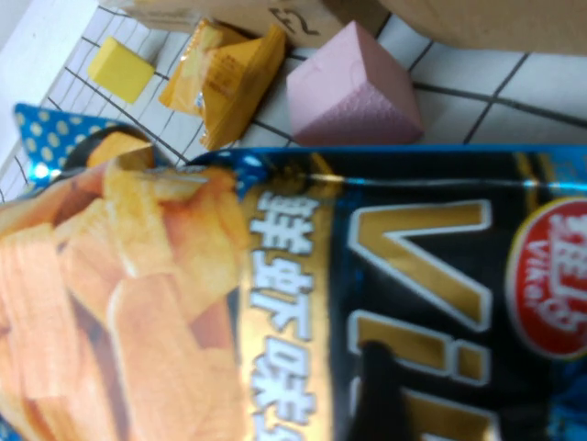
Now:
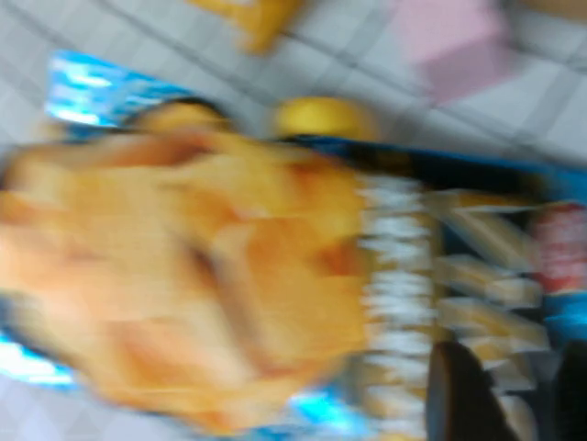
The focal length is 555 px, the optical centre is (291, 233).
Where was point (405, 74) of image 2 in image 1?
hidden
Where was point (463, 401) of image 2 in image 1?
on the gripper
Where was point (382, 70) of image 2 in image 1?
hidden
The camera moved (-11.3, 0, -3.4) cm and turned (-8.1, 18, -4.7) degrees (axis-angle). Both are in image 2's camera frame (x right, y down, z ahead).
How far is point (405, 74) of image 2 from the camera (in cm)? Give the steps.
In image 1: hidden, so can't triangulate
Depth ≈ 26.5 cm
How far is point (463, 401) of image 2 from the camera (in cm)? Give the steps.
In image 1: it moves with the camera, so can't triangulate
Depth ≈ 9.0 cm
